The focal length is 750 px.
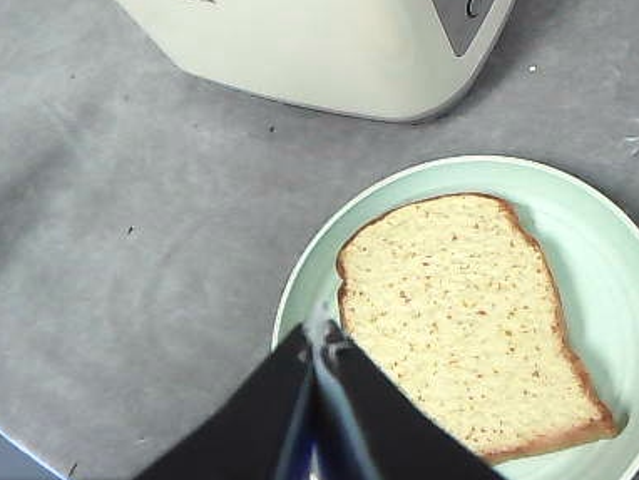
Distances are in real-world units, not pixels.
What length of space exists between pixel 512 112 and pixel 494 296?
0.127m

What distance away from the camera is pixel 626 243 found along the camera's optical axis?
0.370 meters

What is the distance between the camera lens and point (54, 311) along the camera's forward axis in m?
0.522

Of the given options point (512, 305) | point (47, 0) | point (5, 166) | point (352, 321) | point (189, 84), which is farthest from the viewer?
point (47, 0)

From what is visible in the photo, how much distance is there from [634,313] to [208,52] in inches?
11.82

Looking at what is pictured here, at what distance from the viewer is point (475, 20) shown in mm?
424

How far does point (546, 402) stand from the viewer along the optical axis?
0.349 meters

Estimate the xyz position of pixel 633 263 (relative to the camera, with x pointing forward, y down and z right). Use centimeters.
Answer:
(36.9, 1.1, 15.2)

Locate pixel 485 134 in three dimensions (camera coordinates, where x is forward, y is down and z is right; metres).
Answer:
(0.450, -0.063, 0.100)

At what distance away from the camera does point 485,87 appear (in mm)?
465

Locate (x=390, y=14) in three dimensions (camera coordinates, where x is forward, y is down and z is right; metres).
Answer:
(0.372, -0.113, 0.036)

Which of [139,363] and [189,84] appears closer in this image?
[139,363]

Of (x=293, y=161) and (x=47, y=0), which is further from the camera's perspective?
(x=47, y=0)

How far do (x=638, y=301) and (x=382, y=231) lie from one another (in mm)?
136

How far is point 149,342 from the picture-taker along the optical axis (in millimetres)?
480

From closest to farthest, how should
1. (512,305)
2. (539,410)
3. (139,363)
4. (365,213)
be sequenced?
(539,410)
(512,305)
(365,213)
(139,363)

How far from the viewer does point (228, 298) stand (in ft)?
1.540

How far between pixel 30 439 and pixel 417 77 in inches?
12.87

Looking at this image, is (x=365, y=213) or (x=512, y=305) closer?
(x=512, y=305)

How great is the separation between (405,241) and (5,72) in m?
0.448

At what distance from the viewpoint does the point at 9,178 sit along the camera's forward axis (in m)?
0.606

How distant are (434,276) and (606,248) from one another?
0.287 ft

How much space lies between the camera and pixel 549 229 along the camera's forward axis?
1.326ft
